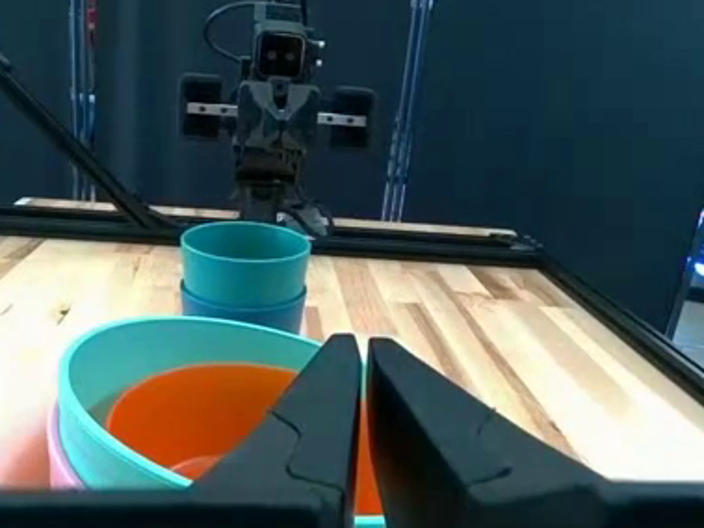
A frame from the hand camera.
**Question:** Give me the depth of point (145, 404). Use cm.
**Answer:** about 24.0 cm

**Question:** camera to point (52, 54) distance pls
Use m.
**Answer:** about 1.537 m

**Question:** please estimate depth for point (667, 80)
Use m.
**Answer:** about 1.602 m

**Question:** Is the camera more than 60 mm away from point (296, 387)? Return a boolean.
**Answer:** true

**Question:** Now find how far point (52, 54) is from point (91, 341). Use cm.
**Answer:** about 160.0 cm

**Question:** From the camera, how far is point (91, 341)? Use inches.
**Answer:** about 8.7 in

